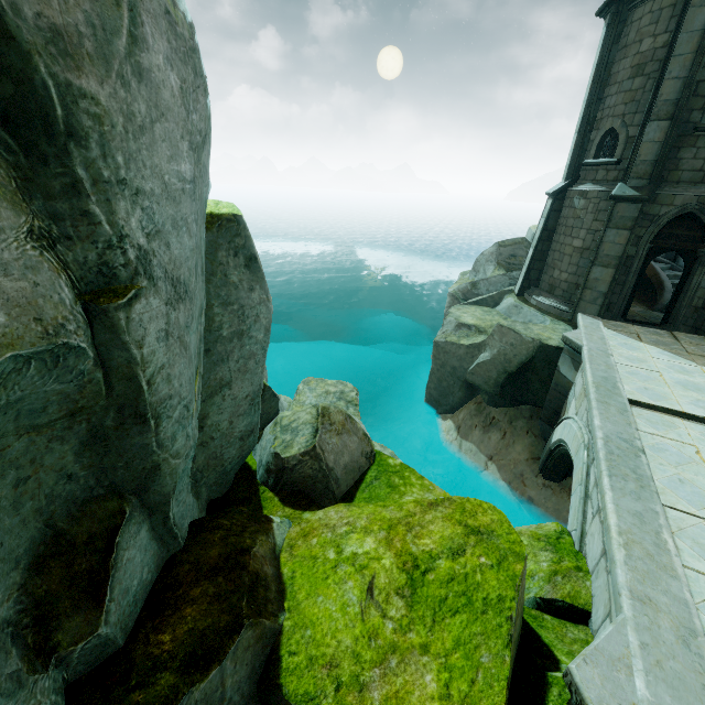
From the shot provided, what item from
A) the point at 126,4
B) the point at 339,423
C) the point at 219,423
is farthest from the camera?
the point at 339,423

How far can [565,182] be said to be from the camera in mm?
13453

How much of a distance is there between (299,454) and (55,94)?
480 cm

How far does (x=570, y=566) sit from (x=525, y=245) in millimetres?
17321

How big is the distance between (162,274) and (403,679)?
4.33 m

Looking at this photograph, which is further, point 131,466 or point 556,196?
point 556,196

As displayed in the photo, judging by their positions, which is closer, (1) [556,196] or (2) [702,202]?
(2) [702,202]

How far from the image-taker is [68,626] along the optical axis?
2580mm

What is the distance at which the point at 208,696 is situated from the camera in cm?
285

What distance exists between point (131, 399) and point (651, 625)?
16.9 ft

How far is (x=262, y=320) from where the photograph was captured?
17.1 ft

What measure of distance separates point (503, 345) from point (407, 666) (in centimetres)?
1047

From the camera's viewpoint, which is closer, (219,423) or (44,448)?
(44,448)

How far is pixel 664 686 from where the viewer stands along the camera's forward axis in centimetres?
298

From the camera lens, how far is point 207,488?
5215mm

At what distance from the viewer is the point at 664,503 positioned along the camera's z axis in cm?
502

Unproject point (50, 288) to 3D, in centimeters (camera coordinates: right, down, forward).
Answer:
(-174, -37, 203)

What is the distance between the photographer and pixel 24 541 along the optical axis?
2.50 metres

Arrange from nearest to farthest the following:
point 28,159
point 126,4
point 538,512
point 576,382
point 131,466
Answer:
point 28,159
point 126,4
point 131,466
point 576,382
point 538,512

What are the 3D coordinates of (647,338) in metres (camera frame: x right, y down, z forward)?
(9.00, -0.42, 10.77)

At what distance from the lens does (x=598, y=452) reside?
5.73 meters

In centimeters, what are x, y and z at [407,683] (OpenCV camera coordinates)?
(53, 319, 339)

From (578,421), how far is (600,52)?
503 inches
